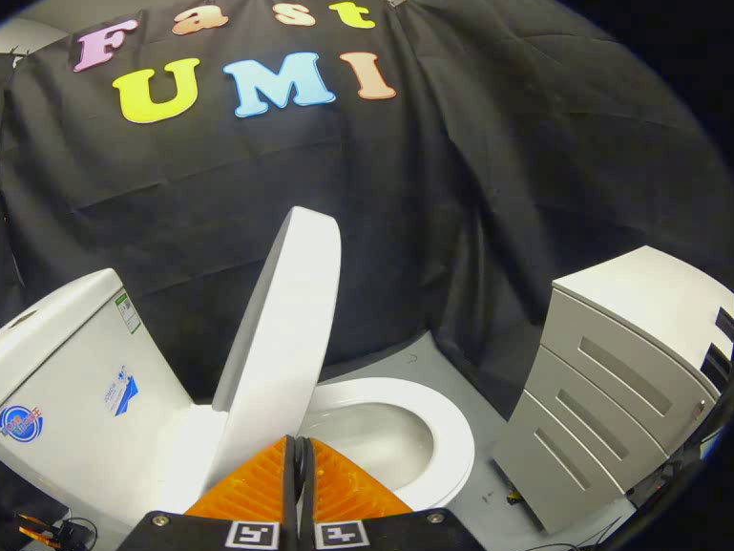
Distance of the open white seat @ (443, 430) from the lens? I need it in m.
0.398 meters from the camera.
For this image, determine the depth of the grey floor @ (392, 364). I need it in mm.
Depth: 1219 millimeters.
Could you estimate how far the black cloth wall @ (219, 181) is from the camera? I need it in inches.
The black cloth wall @ (219, 181) sits about 36.7 inches away.
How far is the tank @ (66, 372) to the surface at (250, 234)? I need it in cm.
roughly 85.9 centimeters
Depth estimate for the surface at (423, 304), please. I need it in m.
Looks like 1.392 meters.
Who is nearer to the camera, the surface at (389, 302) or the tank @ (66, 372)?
The tank @ (66, 372) is closer to the camera.
